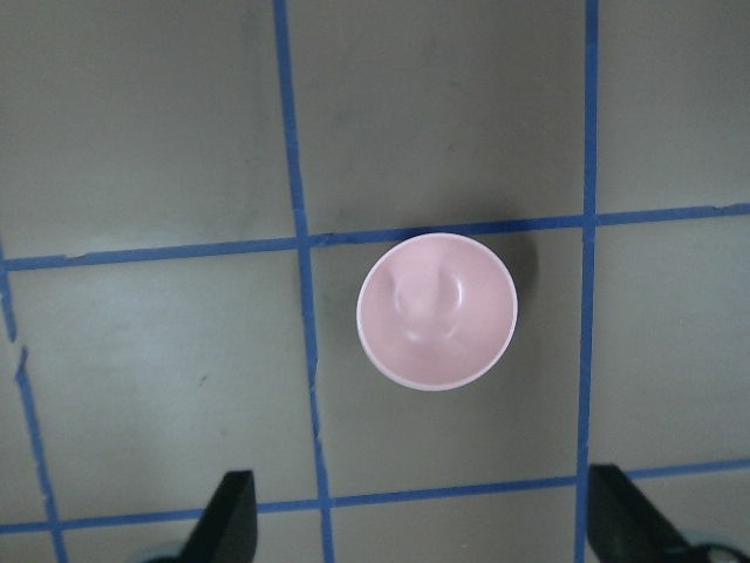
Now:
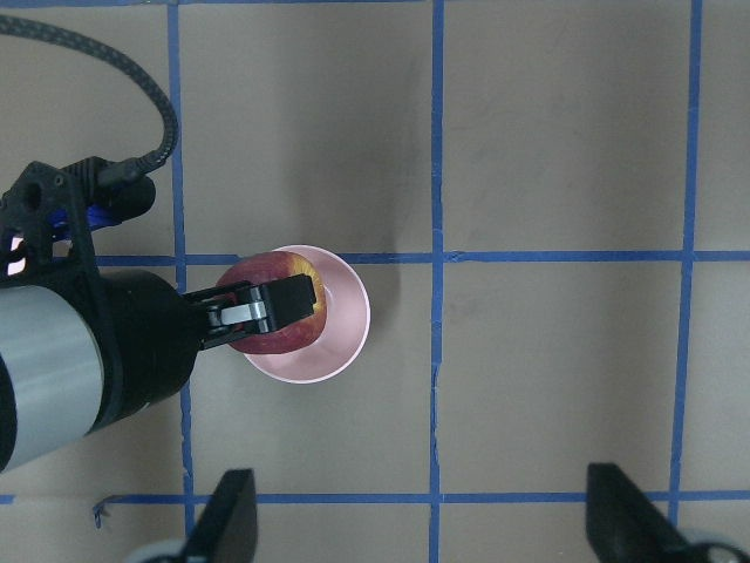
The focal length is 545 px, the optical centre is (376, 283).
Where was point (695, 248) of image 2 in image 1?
[597, 210]
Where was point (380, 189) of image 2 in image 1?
[225, 166]
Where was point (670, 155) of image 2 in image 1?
[565, 104]
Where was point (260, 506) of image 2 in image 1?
[135, 526]
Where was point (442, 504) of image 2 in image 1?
[333, 509]
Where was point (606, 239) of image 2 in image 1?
[495, 208]
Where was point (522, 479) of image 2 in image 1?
[419, 475]
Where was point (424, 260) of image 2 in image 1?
[287, 247]
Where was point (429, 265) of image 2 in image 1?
[293, 252]
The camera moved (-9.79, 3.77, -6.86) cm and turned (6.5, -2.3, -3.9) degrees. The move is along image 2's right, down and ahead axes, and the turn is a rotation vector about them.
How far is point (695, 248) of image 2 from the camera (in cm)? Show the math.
In image 1: (597, 210)
Lens distortion: small
Corrected for the turn = (597, 210) rotated by (-6.5, 2.3, 3.9) degrees = (624, 288)
Parallax in x = 624 - 695 = -71 px
Pixels from centre = 624 - 376 = 248 px
Depth = (focal length * move right - pixels from centre * move ahead) / parallax = (545 * (-9.79) - 248 * (-6.86)) / (-71) = (-5335.55 - (-1701.28)) / (-71) = -3634.27 / (-71) = 51.2 cm
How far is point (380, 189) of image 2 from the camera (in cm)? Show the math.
In image 1: (225, 166)
Lens distortion: small
Corrected for the turn = (225, 166) rotated by (-6.5, 2.3, 3.9) degrees = (257, 221)
Parallax in x = 257 - 380 = -123 px
Pixels from centre = 257 - 376 = -119 px
Depth = (focal length * move right - pixels from centre * move ahead) / parallax = (545 * (-9.79) - (-119) * (-6.86)) / (-123) = (-5335.55 - 816.34) / (-123) = -6151.89 / (-123) = 50.0 cm
